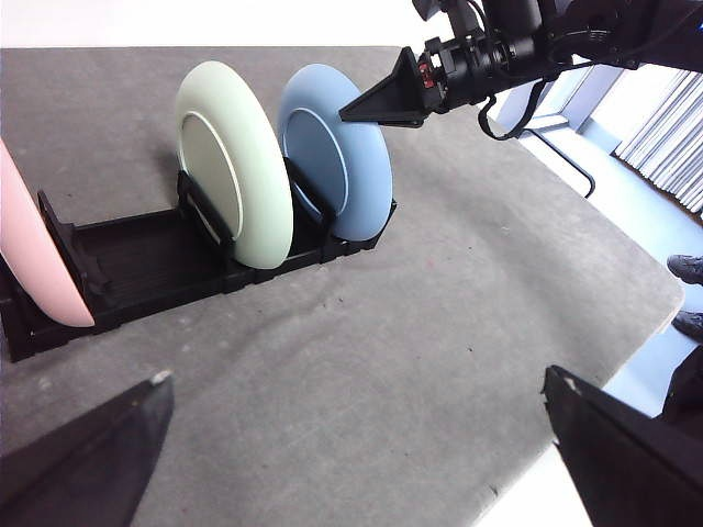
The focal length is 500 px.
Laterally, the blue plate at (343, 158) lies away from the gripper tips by 1.7 cm left.
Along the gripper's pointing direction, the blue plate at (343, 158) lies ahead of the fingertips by 38.6 cm.
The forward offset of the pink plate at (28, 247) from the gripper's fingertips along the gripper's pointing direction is 18.7 cm.
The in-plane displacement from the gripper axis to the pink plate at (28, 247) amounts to 20.5 cm left and 2.7 cm down.
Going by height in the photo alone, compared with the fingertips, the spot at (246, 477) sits lower.
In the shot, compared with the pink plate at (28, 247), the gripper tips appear lower.
